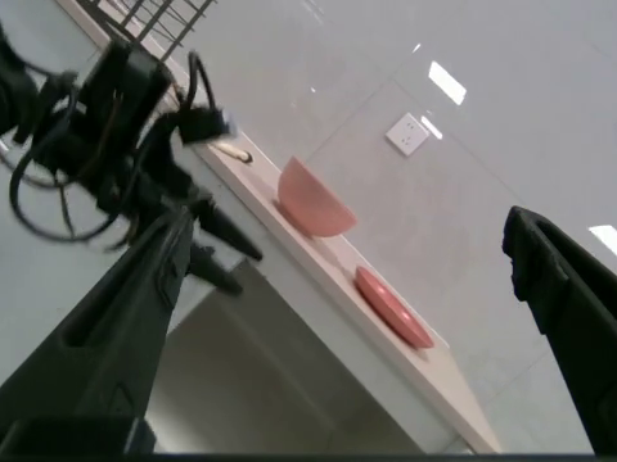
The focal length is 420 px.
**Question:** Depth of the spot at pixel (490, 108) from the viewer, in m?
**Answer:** 1.068

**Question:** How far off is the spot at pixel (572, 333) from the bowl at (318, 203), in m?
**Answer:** 0.505

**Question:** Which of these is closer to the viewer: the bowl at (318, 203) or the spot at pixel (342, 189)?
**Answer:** bowl at (318, 203)

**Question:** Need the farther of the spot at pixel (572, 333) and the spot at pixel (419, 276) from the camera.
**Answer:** spot at pixel (419, 276)

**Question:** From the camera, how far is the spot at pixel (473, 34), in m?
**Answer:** 1.083

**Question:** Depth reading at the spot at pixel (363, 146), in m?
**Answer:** 1.140

